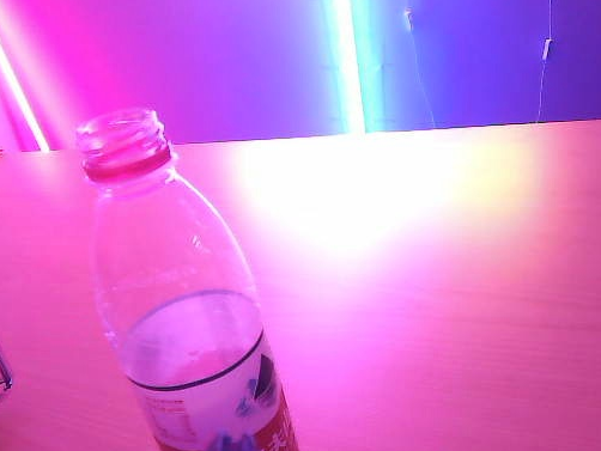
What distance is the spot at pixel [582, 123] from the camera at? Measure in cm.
68.9 cm

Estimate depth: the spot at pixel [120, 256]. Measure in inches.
7.7 in

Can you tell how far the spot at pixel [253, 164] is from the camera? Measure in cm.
78.9 cm

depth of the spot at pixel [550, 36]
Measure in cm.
178.3 cm

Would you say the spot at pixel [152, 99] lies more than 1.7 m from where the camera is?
yes

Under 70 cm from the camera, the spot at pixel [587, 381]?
yes

